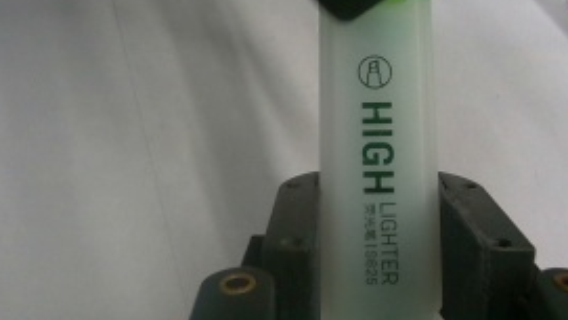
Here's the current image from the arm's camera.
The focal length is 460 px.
At which pixel can you see the highlighter, and how far away, in centimeters?
(378, 195), 8.9 cm
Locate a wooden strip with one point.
I can't answer that: there isn't a wooden strip in the photo.
